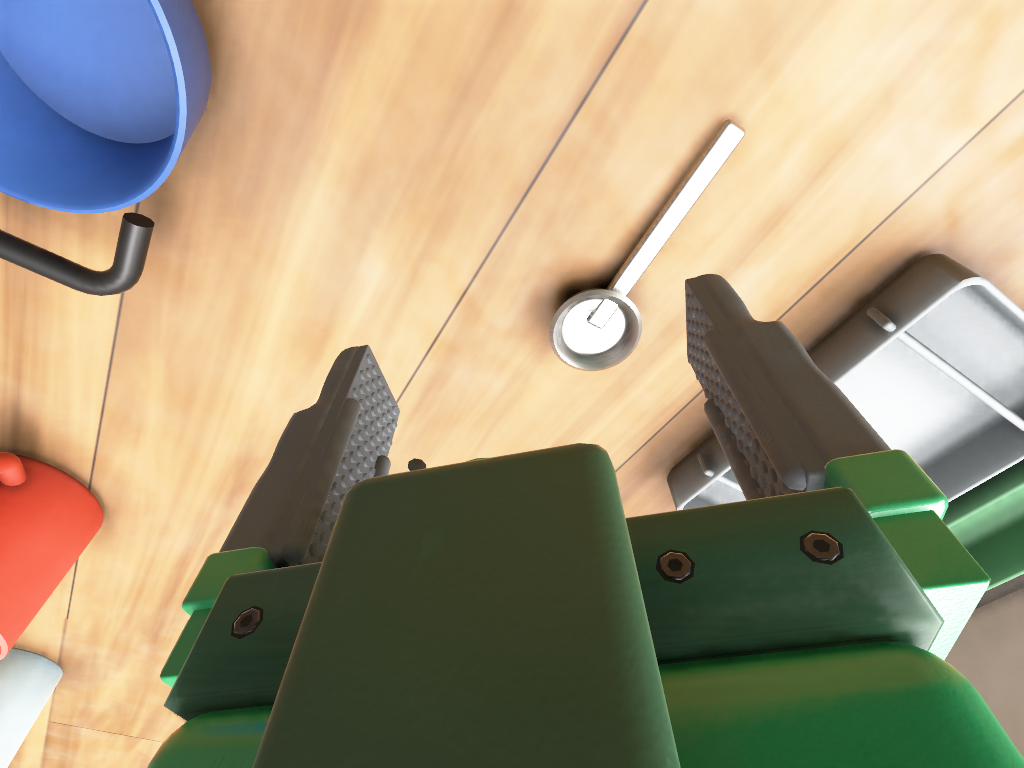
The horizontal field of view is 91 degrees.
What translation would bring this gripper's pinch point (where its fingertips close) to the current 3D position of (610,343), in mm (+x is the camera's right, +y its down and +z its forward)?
(43, -10, 93)

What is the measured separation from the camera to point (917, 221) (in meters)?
0.223

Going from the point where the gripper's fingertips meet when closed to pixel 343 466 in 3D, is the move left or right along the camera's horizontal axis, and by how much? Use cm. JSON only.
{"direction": "left", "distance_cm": 4.7}

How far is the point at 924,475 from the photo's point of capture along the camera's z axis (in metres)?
0.076

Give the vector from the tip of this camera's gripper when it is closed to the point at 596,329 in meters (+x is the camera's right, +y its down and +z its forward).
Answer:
(0.036, -0.016, 0.089)

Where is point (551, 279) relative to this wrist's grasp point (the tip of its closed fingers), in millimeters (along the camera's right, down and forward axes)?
(13, -39, 81)

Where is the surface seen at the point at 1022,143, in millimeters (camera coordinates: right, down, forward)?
(205, -97, 203)

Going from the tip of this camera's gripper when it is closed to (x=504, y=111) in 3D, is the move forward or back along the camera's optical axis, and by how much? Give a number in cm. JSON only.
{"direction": "forward", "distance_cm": 3.9}

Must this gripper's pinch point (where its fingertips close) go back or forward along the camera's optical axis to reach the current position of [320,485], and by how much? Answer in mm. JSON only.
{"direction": "back", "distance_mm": 47}

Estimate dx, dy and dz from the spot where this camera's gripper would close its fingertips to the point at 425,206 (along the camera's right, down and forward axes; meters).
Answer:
(-0.043, -0.066, 0.061)

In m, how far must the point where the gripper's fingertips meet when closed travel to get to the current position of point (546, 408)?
0.132

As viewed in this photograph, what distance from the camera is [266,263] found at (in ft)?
0.769

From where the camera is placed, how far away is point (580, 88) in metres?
0.192

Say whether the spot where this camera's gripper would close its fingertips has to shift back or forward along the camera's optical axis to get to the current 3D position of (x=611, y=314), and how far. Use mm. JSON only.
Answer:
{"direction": "forward", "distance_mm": 83}

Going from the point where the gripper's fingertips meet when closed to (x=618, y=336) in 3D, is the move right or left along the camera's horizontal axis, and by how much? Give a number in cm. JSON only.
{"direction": "right", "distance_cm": 4.7}

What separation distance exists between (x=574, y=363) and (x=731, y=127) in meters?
0.117

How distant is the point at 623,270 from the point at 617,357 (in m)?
0.043

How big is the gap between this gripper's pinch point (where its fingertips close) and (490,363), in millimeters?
112

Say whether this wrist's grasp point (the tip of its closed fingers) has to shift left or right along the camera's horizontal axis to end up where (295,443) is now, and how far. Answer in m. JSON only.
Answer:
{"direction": "left", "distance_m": 0.058}

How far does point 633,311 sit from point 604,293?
0.055ft
